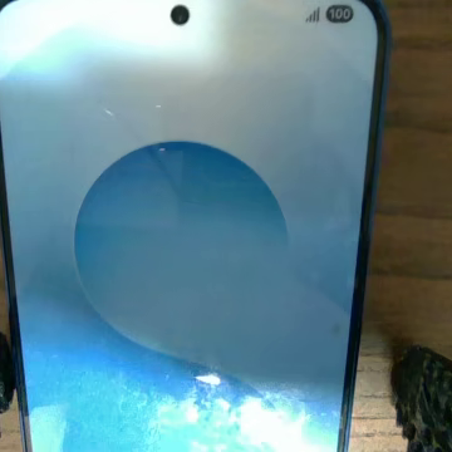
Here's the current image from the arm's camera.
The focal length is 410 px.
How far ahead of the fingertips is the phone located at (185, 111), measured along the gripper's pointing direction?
~7 millimetres

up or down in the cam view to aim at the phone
up

